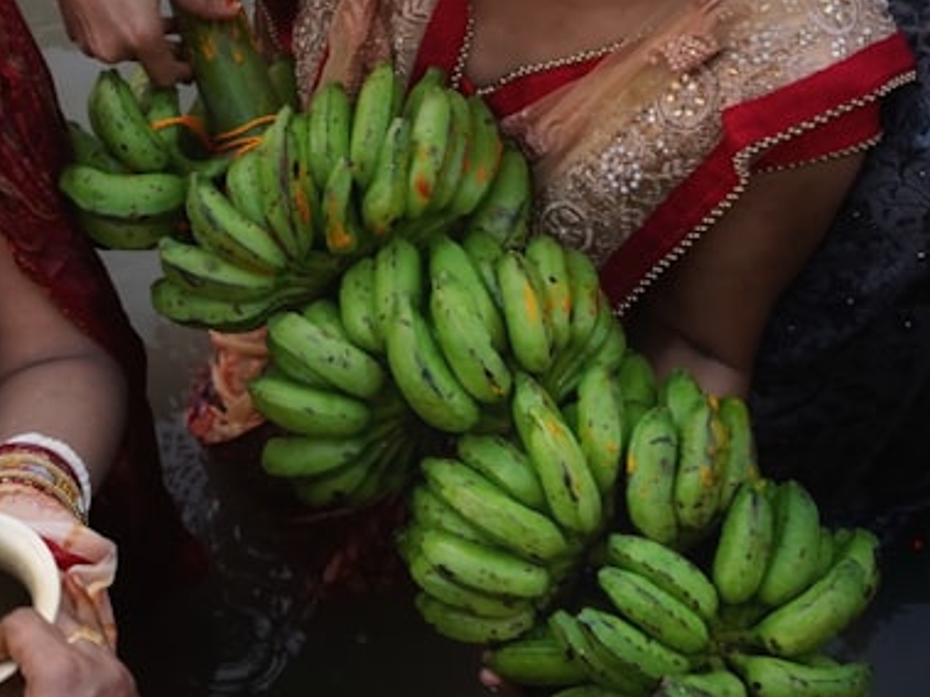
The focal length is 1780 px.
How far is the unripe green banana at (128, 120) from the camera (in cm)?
260.2
